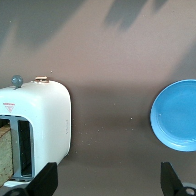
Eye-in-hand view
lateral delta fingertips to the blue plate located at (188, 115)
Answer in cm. right: 19.7
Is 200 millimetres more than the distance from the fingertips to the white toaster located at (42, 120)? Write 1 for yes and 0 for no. 0
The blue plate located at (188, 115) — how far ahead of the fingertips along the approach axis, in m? 0.322
